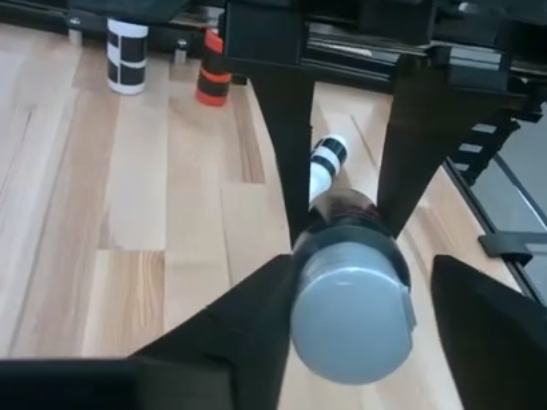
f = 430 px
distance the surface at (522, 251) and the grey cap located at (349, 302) Around 401 mm, point to point.
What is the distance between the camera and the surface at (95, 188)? I'd say 351 mm.
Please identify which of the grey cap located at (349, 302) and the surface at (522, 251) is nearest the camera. The grey cap located at (349, 302), it seems.
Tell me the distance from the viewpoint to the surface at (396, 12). It's 129 mm away.
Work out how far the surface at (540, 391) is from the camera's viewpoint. It's roughly 58 mm from the lens.
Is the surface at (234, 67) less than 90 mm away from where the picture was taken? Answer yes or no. no
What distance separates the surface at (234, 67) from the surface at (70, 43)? That's roughly 430 mm.
